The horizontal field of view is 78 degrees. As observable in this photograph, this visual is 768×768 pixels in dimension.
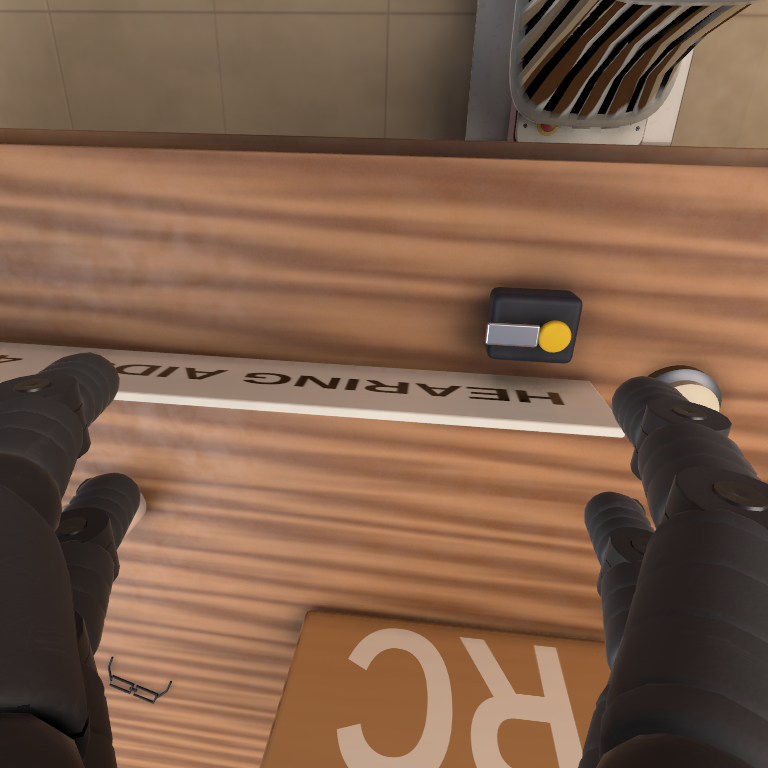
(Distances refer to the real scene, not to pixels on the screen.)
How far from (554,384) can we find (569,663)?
0.472 meters

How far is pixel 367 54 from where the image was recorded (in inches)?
47.97

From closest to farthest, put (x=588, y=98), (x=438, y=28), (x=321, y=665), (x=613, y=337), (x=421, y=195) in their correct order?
(x=421, y=195) < (x=613, y=337) < (x=321, y=665) < (x=588, y=98) < (x=438, y=28)

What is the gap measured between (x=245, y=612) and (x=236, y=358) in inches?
19.48

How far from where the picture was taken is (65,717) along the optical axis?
0.044 m

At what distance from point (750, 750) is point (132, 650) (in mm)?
1141

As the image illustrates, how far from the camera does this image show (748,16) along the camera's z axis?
3.651 ft

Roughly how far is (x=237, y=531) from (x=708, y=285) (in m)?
0.750

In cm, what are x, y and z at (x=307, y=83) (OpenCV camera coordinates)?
(-20.3, -79.6, 125.7)

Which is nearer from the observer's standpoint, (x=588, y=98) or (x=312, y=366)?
(x=312, y=366)

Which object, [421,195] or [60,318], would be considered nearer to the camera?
[421,195]

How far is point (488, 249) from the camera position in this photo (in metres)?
0.565

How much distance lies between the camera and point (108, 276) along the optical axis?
62.7 centimetres

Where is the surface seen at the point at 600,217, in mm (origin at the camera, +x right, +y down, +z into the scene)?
(246, -189, 540)

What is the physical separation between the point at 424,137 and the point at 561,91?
414 mm

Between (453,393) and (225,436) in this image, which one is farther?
(225,436)

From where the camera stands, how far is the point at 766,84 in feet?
3.806

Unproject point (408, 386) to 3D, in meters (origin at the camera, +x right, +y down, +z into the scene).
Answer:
(0.030, 0.003, 0.574)

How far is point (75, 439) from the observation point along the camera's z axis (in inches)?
3.75

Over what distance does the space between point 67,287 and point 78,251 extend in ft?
0.182

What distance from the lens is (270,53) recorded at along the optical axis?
1.239 m

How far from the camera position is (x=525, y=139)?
3.445 feet

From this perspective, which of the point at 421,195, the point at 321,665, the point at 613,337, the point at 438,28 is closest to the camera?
the point at 421,195
